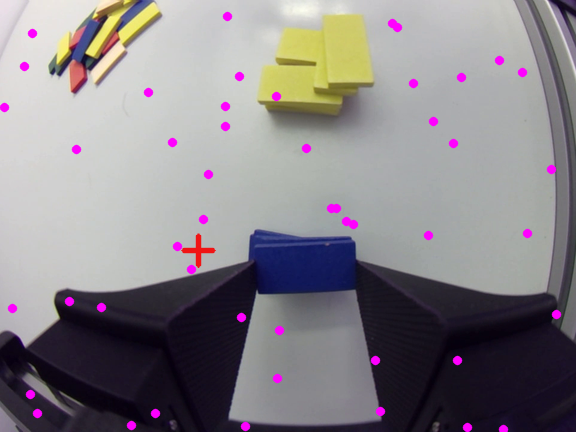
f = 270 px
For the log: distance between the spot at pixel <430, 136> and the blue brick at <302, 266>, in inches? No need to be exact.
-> 4in.
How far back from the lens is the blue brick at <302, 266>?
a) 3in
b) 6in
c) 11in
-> b
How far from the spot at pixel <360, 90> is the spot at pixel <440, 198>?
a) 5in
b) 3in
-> b
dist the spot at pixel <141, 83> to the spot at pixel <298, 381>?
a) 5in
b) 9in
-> b
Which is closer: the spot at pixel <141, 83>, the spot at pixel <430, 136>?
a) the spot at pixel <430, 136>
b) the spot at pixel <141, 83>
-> a
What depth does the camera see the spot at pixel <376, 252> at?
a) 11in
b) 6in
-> b
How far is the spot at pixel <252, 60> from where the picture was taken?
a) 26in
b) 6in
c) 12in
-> b
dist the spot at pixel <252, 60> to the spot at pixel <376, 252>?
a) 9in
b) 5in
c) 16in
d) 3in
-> b
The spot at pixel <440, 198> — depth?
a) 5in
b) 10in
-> a
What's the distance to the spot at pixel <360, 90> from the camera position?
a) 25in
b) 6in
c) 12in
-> b
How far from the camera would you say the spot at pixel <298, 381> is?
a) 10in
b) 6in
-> b
